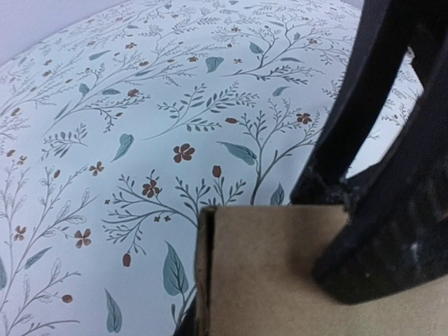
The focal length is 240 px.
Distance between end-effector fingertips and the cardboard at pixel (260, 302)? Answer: Roughly 6.4cm.
